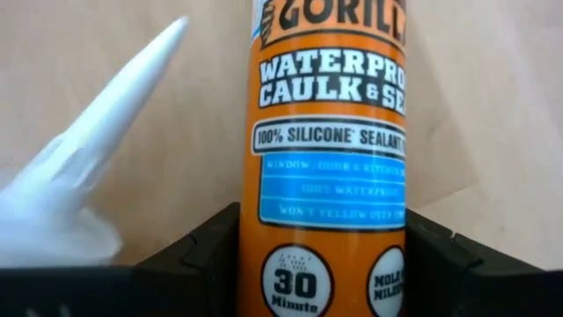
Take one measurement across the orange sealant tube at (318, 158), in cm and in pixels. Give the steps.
Actual size ≈ 4.3 cm
Endpoints: (244, 158), (404, 158)
Size in the image = 404 - 244 = 160 px
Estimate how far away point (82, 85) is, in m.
0.099
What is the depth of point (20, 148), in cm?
9.5
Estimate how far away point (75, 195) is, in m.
0.072
